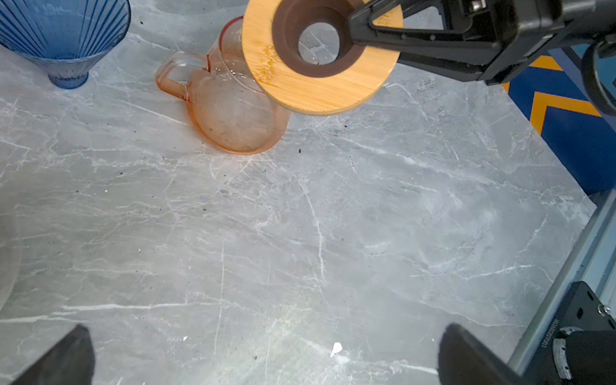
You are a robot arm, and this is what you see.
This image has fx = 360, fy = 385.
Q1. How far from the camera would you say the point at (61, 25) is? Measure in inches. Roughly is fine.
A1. 10

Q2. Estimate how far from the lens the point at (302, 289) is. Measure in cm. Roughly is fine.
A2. 33

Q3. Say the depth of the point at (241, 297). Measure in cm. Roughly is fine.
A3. 30

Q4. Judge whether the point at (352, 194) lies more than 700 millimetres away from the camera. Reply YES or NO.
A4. NO

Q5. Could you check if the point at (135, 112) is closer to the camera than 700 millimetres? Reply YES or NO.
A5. YES

